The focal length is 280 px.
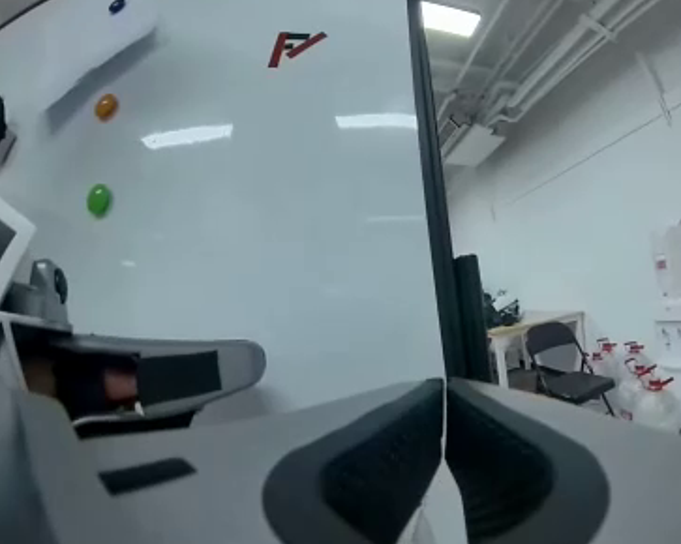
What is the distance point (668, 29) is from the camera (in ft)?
2.122

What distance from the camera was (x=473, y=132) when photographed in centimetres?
261.6

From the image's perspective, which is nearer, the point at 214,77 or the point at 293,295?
the point at 293,295

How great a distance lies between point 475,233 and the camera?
12.875ft

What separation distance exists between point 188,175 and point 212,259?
0.286 feet

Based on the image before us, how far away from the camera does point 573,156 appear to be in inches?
74.98

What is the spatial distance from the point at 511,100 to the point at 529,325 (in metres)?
2.123

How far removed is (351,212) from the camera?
25.5 cm

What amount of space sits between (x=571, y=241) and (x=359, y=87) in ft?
9.088

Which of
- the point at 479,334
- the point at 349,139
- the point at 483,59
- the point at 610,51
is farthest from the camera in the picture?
the point at 483,59

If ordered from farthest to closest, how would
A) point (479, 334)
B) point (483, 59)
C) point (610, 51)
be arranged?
1. point (483, 59)
2. point (610, 51)
3. point (479, 334)

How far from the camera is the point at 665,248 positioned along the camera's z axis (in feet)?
3.324

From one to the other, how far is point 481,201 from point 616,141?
230.7 centimetres

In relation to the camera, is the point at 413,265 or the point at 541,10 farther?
the point at 541,10

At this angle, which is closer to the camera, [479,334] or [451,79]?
[479,334]

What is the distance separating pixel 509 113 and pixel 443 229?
291.2cm

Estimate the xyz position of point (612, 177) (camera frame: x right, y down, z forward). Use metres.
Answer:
(2.133, -0.751, 1.496)

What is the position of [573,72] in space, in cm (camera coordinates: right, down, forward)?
(207.7, -194.5, 168.2)

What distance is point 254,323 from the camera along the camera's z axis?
25.2 cm

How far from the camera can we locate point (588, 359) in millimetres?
1585

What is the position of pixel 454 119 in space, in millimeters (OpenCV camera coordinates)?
(1149, -1667, 2622)

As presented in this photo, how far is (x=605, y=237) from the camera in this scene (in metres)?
1.651

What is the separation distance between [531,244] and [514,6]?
8.121ft
